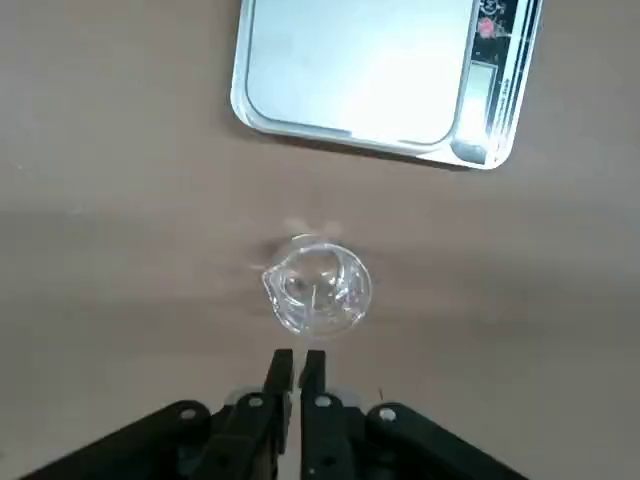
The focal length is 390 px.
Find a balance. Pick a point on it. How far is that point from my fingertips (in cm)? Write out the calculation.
Where the fingertips would meet: pixel (301, 371), depth ≈ 15.6 cm
Balance: pixel (374, 76), depth ≈ 24.7 cm
Forward = object depth - fingertip depth = 24.7 - 15.6 = 9.1 cm
Right of the fingertips ≈ 4.2 cm
Down from the fingertips ≈ -15.9 cm
Distance = √(forward² + right² + down²) = √(9.1² + 4.2² + (-15.9)²) = 18.8 cm
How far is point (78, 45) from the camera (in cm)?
25.2
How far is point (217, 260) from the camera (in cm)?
28.7
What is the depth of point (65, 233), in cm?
26.9
